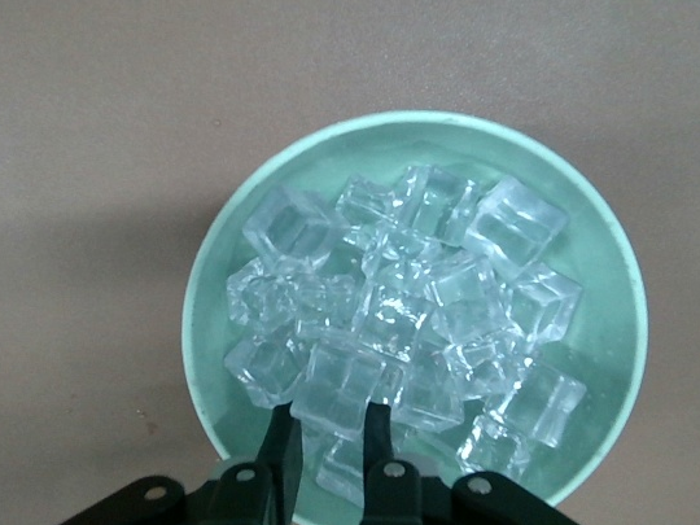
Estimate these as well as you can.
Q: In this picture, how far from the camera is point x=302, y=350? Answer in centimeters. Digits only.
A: 16.1
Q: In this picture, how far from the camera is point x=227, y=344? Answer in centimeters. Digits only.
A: 16.4
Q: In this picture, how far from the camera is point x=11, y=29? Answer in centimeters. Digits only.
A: 18.4
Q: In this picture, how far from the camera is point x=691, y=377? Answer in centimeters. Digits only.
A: 20.1
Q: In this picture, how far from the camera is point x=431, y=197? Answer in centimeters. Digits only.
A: 15.6
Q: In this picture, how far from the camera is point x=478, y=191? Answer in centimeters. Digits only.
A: 15.3
